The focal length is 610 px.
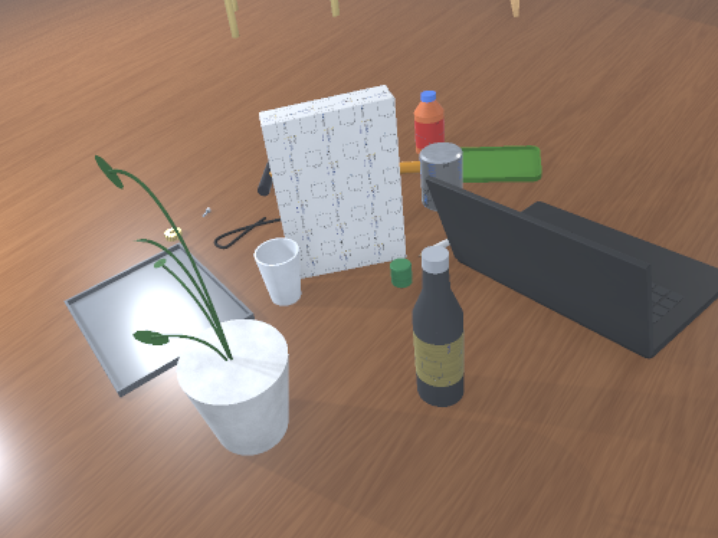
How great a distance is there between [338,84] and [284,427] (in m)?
1.174

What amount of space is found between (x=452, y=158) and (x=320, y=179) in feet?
0.920

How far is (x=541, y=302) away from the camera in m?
0.963

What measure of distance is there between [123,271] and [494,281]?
664 mm

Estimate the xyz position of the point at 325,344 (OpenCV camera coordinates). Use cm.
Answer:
(-5.3, 11.4, 93.9)

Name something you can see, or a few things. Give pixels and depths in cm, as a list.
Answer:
- cup (281, 275): 96.3 cm
- cylinder (400, 272): 100.1 cm
- box (338, 179): 95.9 cm
- bottle (429, 121): 129.4 cm

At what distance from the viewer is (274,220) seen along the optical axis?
1.207 meters

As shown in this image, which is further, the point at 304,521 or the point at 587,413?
the point at 587,413

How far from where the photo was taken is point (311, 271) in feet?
3.474

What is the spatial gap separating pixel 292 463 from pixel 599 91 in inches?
45.13

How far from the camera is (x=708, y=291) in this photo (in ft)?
3.102

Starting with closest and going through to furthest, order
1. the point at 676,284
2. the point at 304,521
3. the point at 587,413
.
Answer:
the point at 304,521, the point at 587,413, the point at 676,284

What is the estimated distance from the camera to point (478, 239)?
3.106 feet

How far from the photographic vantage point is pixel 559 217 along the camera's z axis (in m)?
1.110

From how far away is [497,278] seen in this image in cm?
100.5

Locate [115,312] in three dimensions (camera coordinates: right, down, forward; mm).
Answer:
(-431, 79, 1034)

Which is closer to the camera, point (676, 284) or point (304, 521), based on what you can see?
point (304, 521)

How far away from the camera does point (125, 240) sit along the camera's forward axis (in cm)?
121.5
